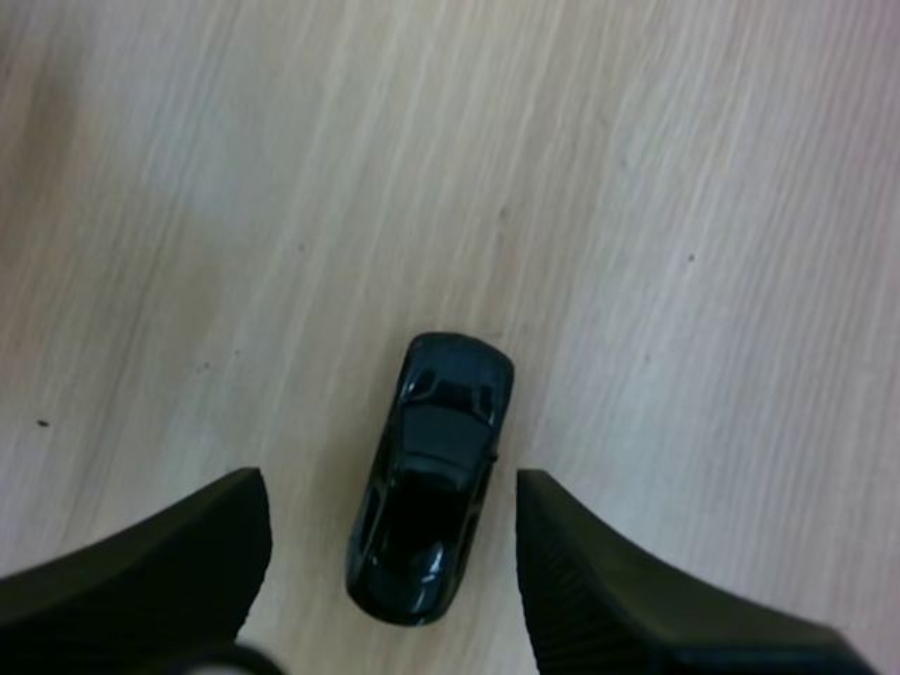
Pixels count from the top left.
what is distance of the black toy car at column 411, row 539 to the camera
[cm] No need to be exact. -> Roughly 12 cm.
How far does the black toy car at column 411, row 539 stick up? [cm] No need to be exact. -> It's 2 cm tall.
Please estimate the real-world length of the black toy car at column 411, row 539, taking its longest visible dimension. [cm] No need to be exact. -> I make the black toy car at column 411, row 539 about 7 cm.
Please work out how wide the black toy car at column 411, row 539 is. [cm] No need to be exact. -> It measures about 3 cm.
